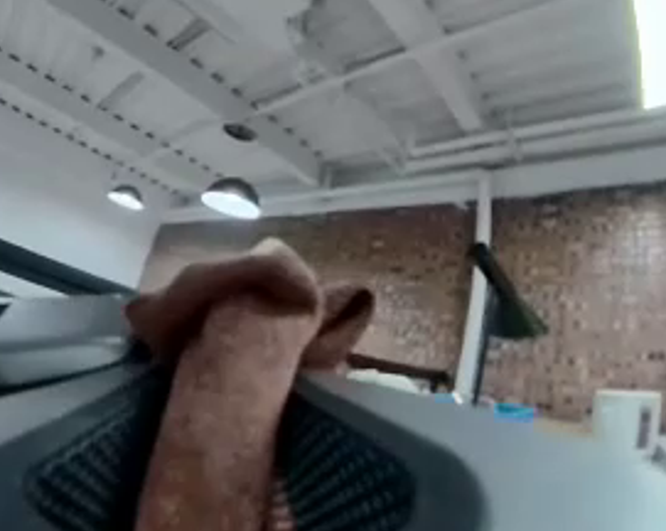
The spot at [333, 60] or the spot at [33, 111]: which one is nearer the camera? Reply in plain English.
Of the spot at [333, 60] and the spot at [33, 111], the one in front from the camera's view is the spot at [333, 60].
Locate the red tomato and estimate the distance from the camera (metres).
I don't see the red tomato anywhere in the frame.
